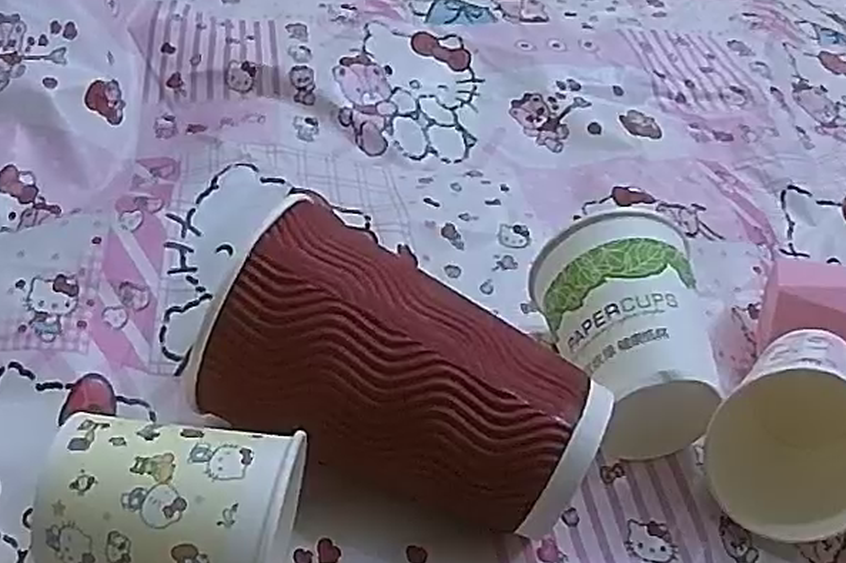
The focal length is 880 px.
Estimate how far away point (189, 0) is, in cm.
55.7
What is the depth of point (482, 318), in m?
0.29
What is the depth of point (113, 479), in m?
0.24
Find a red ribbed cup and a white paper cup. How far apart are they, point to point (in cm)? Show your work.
Red ribbed cup: at (424, 398), depth ~ 27.2 cm
White paper cup: at (796, 442), depth ~ 28.1 cm
Gap in the image plane ~ 13.6 cm
Depth gap = 28.1 - 27.2 = 0.9 cm
Total distance = sqrt(gap in the image plane**2 + depth gap**2) = sqrt(13.6**2 + 0.9**2) = 13.6 cm
